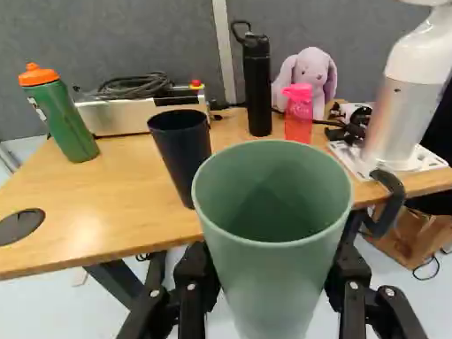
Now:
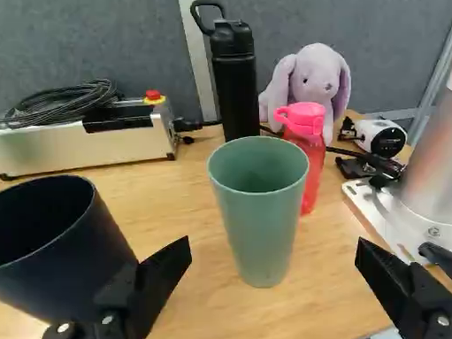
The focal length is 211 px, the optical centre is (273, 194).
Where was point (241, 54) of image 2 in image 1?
[261, 54]
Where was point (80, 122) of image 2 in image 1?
[151, 98]
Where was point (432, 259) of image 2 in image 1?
[376, 177]
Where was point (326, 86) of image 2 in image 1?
[318, 76]
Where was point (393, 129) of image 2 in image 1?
[365, 108]
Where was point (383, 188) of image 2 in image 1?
[353, 144]
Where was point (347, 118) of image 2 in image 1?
[336, 103]
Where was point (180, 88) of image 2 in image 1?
[211, 79]
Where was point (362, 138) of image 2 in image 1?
[344, 115]
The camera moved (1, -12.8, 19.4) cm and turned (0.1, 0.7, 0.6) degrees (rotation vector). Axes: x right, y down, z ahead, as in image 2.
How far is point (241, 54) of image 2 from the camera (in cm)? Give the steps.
Match in image 1: (261, 54)
Lens distortion: small
Corrected for the turn = (261, 54) rotated by (-0.1, -0.7, -0.6) degrees = (257, 55)
Parallax in x = 257 − 241 = 16 px
Pixels from centre = 257 − 273 = -16 px
Depth = (focal length × move right − pixels from centre × move ahead) ÷ parallax = (211 × 1 − (-16) × 19.4) ÷ 16 = (211 − (-310.4)) ÷ 16 = 521.4 ÷ 16 = 32.6 cm
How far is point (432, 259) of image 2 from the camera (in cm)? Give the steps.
Match in image 1: (376, 177)
Lens distortion: small
Corrected for the turn = (376, 177) rotated by (-0.1, -0.7, -0.6) degrees = (373, 176)
Parallax in y = 176 − 259 = -83 px
Pixels from centre = 176 − 194 = -18 px
Depth = (focal length × move down − pixels from centre × move ahead) ÷ parallax = (211 × (-12.8) − (-18) × 19.4) ÷ (-83) = (-2700.8 − (-349.2)) ÷ (-83) = -2351.6 ÷ (-83) = 28.3 cm
